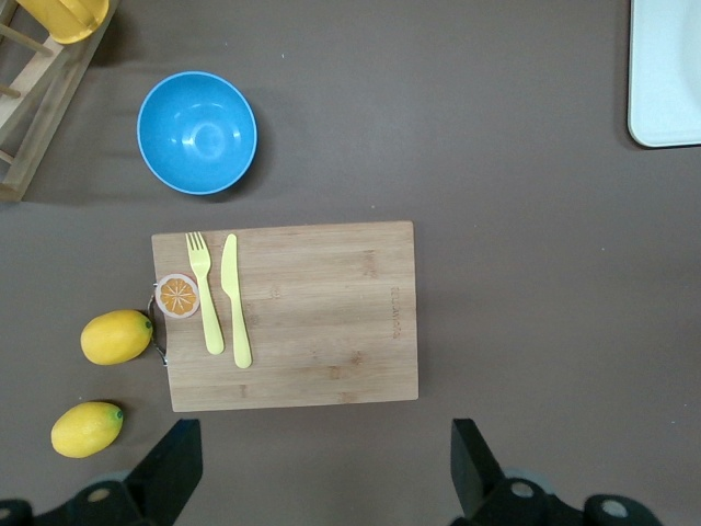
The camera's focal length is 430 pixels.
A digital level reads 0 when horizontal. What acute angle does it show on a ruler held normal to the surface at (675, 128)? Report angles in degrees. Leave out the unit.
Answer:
89
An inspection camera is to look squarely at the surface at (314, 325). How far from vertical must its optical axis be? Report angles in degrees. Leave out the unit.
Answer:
1
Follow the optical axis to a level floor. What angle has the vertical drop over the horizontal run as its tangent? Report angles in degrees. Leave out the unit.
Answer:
83
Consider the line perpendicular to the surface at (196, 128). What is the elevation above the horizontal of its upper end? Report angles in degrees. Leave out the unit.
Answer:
73
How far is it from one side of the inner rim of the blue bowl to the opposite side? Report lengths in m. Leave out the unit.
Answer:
0.120
